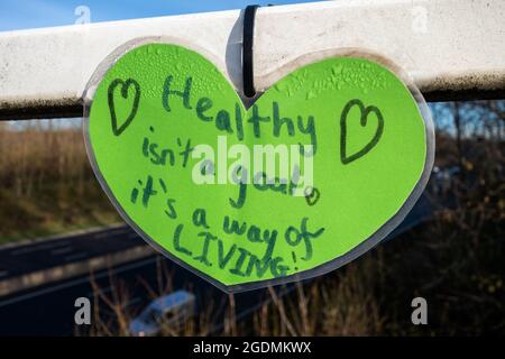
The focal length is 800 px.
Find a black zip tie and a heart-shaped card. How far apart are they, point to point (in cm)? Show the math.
Black zip tie: pixel (248, 49), depth ≈ 46.5 cm
Heart-shaped card: pixel (257, 160), depth ≈ 45.4 cm
Offset across the image ≈ 6.5 cm
Depth offset = 46.5 − 45.4 = 1.1 cm
Straight-line distance = √(offset across the image² + depth offset²) = √(6.5² + 1.1²) = 6.6 cm
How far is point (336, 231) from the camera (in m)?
0.447
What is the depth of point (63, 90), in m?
0.510
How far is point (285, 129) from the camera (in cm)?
44.8
